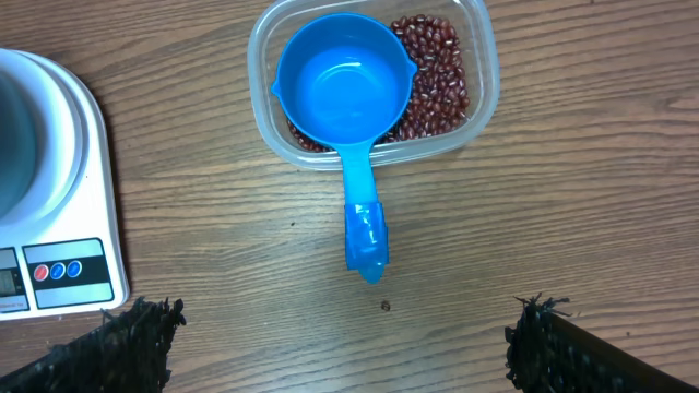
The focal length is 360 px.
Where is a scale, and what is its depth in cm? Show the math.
Pixel: (61, 263)
Opposite edges: (64, 69), (64, 313)
Size in pixels = 313 - 69 = 244 px
True size ≈ 20.3 cm
Depth = focal length × true size / size in pixels = 360 × 20.3 / 244 = 30.0 cm
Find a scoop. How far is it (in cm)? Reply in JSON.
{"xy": [345, 69], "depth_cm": 26.8}
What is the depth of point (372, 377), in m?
0.302
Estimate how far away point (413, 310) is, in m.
0.300
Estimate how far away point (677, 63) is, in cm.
29.0
